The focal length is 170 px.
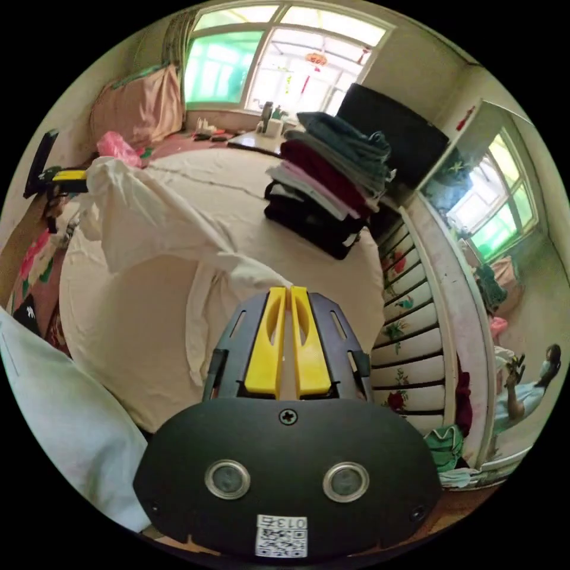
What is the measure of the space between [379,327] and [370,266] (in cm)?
25.5

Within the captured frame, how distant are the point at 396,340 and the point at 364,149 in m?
0.943

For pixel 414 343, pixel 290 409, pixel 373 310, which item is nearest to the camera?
pixel 290 409

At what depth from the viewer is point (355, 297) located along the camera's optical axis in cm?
52.9

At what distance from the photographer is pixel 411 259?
87.8 centimetres

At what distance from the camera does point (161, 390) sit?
0.259m

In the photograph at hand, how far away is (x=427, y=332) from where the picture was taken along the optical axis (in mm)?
635

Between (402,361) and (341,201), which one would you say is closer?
(341,201)

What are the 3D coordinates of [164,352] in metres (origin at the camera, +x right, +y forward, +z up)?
(-0.273, 0.297, -0.139)

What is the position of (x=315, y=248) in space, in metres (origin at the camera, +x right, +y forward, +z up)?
(0.104, 0.575, 0.150)

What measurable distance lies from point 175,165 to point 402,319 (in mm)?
1517

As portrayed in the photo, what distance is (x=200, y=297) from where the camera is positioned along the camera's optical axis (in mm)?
373

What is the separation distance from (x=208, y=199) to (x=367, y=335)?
0.741 metres

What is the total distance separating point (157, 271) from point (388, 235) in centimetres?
148.5

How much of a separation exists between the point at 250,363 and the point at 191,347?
337 mm

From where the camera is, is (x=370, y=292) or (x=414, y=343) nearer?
(x=370, y=292)

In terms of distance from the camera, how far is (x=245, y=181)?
2.156 ft

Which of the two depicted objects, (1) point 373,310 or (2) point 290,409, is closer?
(2) point 290,409

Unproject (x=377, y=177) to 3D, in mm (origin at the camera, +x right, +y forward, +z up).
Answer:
(272, 386, 337)

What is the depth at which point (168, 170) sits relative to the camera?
0.572 metres

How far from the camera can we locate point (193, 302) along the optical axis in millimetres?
364

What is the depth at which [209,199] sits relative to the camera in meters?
0.543

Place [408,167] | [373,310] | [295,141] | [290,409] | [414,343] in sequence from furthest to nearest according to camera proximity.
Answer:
[408,167]
[414,343]
[373,310]
[295,141]
[290,409]
